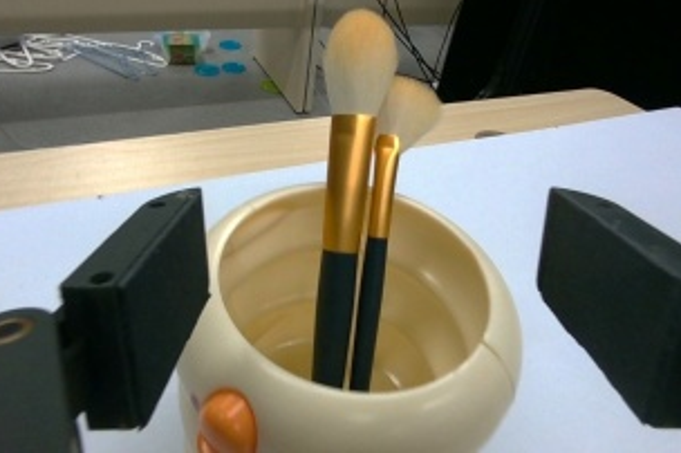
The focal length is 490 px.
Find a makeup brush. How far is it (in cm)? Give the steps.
Pixel: (361, 59)
Opposite edges: (313, 337), (369, 12)
Apparent size = √((369 - 313)² + (337 - 12)²) = 330 px
Actual size ≈ 11.0 cm
Distance from the camera = focal length × actual size / apparent size = 490 × 11.0 / 330 = 16.3 cm
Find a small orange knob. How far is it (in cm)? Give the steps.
Pixel: (229, 422)
Opposite edges: (200, 421), (254, 421)
Apparent size = 254 - 200 = 54 px
Actual size ≈ 1.3 cm
Distance from the camera = focal length × actual size / apparent size = 490 × 1.3 / 54 = 11.8 cm
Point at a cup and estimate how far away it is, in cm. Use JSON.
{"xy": [433, 308], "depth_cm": 17.7}
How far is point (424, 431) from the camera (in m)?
0.111
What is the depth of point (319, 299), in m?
0.163
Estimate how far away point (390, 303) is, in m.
0.193
